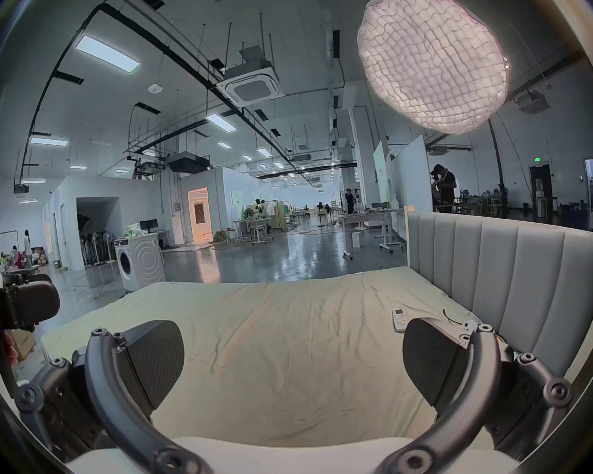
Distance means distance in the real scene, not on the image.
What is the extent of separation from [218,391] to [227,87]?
3933 millimetres

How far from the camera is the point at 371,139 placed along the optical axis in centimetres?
545.3

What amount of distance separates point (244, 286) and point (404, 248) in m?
3.136

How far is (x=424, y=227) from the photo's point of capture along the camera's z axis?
882mm

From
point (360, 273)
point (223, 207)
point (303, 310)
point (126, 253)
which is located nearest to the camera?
point (303, 310)

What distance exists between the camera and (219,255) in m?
4.951

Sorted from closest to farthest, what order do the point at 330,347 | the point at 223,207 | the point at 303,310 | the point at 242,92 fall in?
the point at 330,347, the point at 303,310, the point at 242,92, the point at 223,207

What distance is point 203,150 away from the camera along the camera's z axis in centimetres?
684.2

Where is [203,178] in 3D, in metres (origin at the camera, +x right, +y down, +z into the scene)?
(-3.712, -2.307, 7.021)

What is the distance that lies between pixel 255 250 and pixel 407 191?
3.812m

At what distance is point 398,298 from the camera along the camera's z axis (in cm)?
78.8

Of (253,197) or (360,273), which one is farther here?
(253,197)

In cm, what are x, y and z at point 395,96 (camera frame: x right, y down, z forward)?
(60.3, -84.0, 88.5)

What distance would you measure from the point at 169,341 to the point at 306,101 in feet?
25.199

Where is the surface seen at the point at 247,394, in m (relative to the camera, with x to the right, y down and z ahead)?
(-0.124, 0.414, 0.399)

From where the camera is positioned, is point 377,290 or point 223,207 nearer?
point 377,290

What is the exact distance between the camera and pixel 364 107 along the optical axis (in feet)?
17.404

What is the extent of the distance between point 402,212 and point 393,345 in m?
3.705

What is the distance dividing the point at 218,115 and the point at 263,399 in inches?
200.91

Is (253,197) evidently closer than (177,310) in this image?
No

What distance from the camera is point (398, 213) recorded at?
12.737 ft

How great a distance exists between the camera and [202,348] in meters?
0.594

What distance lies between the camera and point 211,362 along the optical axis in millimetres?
521
